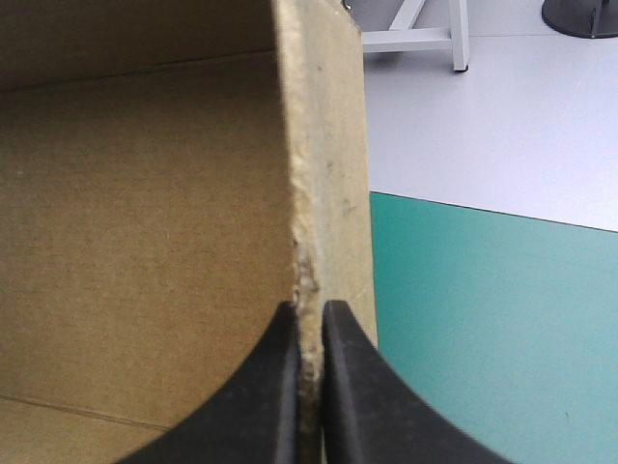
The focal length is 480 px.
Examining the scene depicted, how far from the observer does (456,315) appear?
1.713 ft

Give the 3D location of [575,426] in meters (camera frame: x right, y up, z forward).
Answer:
(0.236, -0.191, 0.423)

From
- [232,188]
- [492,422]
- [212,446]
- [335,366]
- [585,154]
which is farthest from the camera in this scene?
[585,154]

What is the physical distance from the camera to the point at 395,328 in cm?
53.2

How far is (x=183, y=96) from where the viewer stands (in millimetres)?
218

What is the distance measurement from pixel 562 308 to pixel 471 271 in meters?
0.098

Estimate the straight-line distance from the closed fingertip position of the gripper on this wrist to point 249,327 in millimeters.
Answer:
107

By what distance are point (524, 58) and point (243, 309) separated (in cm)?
238.0

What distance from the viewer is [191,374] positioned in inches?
9.21

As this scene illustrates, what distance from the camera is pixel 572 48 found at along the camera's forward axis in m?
2.175

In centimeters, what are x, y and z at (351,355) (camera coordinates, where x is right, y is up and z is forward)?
(0.8, -2.8, 9.1)

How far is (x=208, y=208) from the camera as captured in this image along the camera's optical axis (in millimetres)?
220

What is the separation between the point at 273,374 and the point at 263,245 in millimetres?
132

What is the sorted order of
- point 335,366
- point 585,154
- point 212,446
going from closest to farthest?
1. point 212,446
2. point 335,366
3. point 585,154

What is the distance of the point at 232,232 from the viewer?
21.8cm

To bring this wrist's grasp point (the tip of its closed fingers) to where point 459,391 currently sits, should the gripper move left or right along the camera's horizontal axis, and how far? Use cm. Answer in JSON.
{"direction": "right", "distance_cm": 14.7}

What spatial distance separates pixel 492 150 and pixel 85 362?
190.6 centimetres

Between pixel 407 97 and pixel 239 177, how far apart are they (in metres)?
2.206

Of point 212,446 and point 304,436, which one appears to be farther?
point 304,436

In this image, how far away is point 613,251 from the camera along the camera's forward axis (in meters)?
0.518

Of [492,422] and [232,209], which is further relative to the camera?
[492,422]

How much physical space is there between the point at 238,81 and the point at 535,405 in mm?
410

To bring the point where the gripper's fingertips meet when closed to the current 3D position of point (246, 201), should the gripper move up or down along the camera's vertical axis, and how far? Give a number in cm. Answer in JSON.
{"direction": "up", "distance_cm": 3.6}

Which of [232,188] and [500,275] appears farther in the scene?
[500,275]

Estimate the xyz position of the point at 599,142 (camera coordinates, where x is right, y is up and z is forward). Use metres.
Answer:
(1.074, 0.247, 1.777)

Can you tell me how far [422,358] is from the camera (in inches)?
19.76

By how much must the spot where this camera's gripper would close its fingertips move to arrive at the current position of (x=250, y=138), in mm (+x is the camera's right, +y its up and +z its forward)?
(-27, 63, 87)
